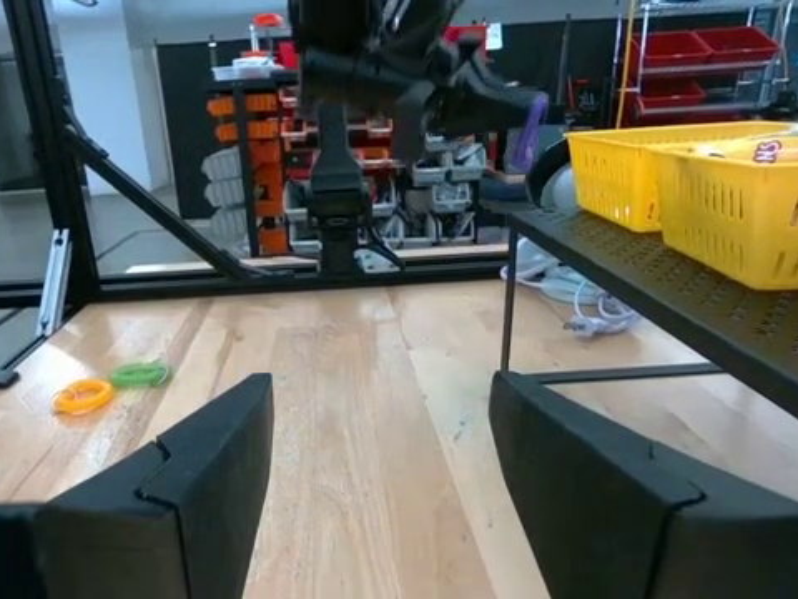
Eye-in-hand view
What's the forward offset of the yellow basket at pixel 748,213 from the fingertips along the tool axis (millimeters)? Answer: 132 mm
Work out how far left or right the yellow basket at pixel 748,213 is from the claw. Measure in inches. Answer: 6.7 in to the right
